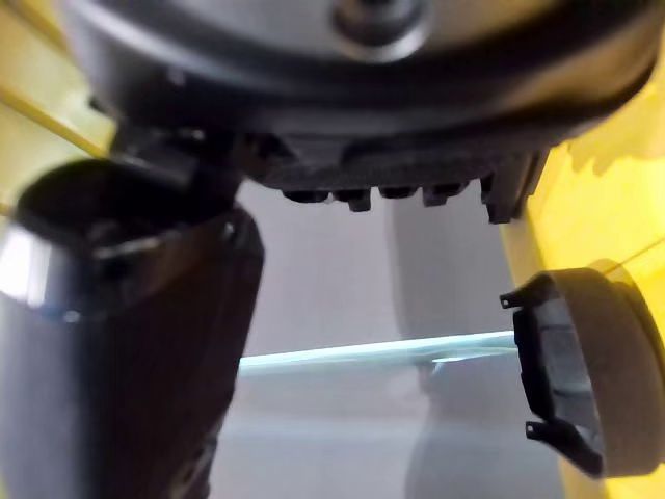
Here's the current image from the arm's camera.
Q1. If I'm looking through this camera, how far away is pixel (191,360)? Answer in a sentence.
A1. Pixel (191,360) is at a depth of 0.057 m.

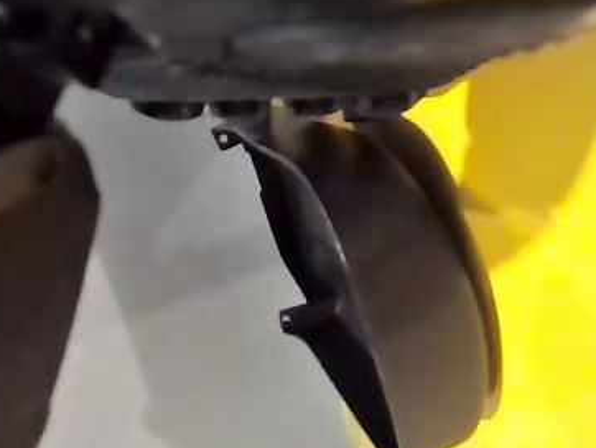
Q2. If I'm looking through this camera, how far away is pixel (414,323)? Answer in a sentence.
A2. Pixel (414,323) is at a depth of 0.119 m.

